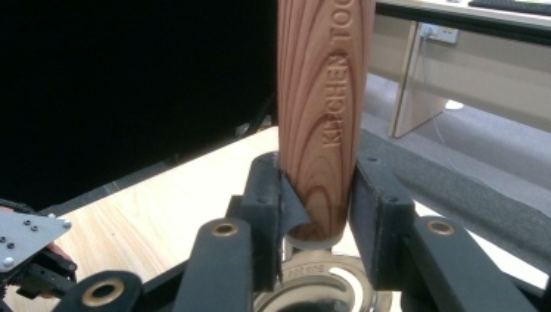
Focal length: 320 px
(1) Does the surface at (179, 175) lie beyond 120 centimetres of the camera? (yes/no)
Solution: no
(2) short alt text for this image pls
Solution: Gripper holding a wood-grain kitchen tool handle
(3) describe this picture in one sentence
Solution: A dark gripper holds a brown wood-grain handle with raised lettering above a light wood tabletop, with a grey floor and a desk in the background.
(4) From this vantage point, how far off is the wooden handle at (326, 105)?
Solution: 8.3 centimetres
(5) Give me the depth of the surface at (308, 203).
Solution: 9.4 centimetres
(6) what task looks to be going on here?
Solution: The gripper seems to be holding or moving a kitchen tool by its handle.
